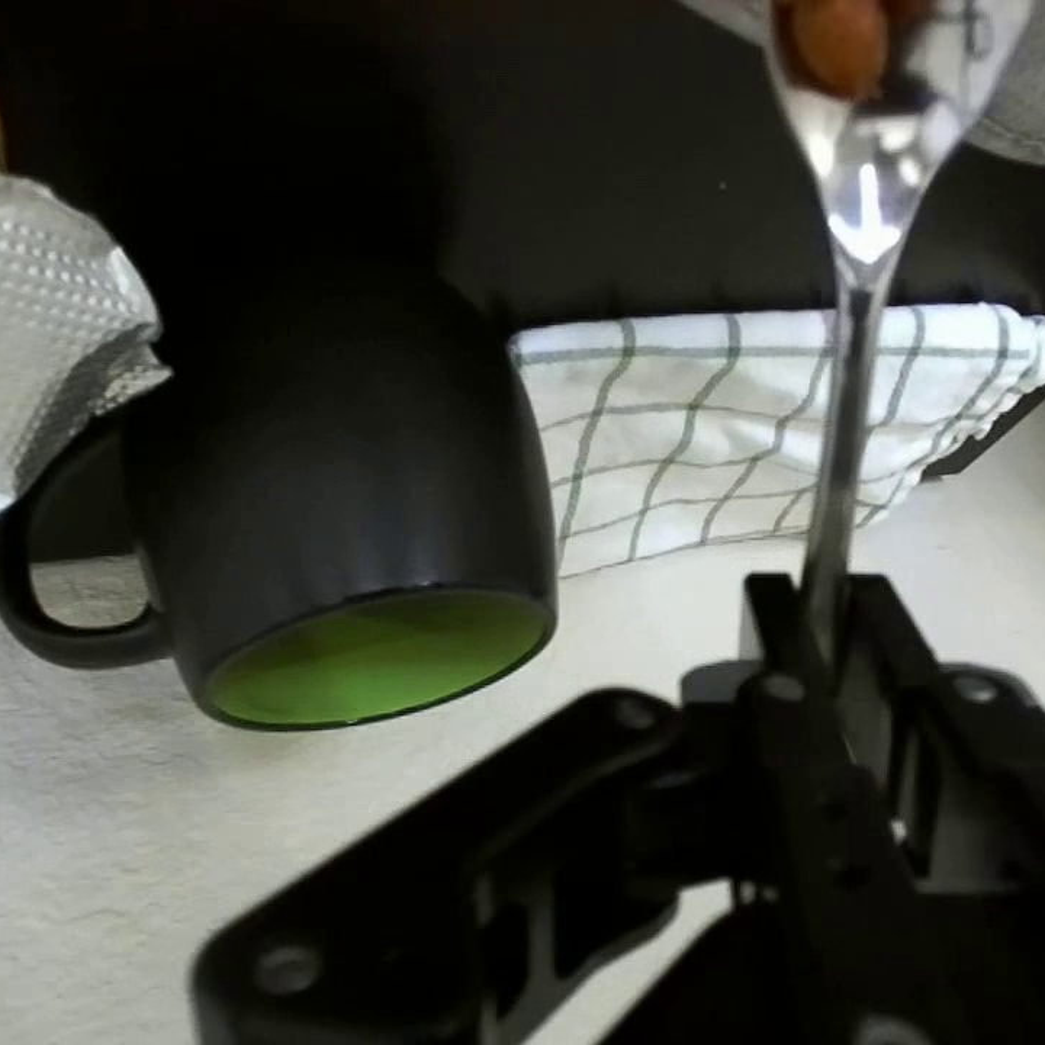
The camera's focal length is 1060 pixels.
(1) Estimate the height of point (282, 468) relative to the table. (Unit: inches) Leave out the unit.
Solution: 2.9
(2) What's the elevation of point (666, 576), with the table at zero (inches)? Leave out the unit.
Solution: 1.1
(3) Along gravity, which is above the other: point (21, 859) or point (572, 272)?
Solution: point (21, 859)
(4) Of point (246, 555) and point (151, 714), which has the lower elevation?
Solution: point (151, 714)
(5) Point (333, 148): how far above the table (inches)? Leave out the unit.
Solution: 0.0
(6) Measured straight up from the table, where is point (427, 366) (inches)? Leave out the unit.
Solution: 2.1
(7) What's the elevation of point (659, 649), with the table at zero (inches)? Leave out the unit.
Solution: 2.4
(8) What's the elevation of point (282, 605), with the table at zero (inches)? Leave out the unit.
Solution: 4.1
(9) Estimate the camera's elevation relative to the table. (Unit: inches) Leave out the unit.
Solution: 7.8
